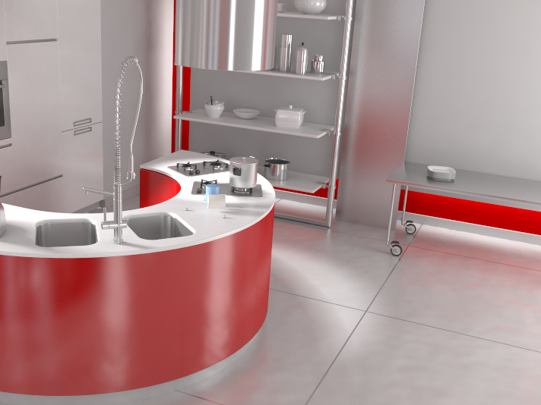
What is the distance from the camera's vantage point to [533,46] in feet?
18.7

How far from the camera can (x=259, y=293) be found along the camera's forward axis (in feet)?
13.5

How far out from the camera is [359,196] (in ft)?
21.5

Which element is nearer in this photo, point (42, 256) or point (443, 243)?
point (42, 256)

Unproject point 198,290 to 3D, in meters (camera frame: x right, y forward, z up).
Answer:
(-0.38, 3.56, -0.47)

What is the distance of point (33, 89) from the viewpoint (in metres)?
5.39

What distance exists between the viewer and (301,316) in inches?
183

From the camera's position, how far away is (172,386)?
3.68 metres

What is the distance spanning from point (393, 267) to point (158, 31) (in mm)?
3462

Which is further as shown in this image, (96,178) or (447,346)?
(96,178)

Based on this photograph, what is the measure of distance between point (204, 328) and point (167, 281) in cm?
41

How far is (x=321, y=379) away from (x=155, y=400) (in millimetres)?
969

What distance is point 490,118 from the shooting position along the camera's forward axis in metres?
5.98

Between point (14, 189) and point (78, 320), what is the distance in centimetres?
246

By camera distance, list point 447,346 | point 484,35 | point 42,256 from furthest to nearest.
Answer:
point 484,35 → point 447,346 → point 42,256

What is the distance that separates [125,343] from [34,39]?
9.84 ft

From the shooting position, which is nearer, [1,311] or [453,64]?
[1,311]

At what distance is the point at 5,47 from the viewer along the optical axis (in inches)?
198

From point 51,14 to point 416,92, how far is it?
10.6 feet

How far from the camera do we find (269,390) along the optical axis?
375 centimetres

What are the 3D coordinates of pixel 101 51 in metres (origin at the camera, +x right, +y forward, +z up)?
(-1.55, 6.14, 1.39)

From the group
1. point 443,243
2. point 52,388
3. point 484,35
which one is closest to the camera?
point 52,388

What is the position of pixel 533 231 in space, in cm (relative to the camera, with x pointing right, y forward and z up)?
(245, 638, -27)
